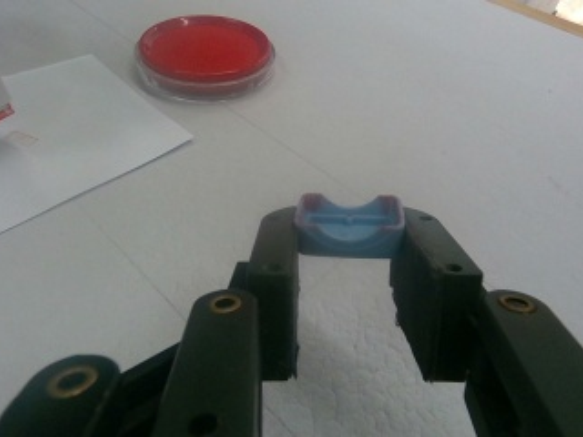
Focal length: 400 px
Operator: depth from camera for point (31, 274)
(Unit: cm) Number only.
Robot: 14.2
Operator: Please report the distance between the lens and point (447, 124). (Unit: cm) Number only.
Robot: 22.4
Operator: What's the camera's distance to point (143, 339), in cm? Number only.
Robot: 12.9
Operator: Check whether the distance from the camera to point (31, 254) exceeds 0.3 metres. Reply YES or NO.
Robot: NO.
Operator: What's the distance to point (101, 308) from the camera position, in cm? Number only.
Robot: 13.5
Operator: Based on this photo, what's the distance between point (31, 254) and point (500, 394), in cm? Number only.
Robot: 15.5
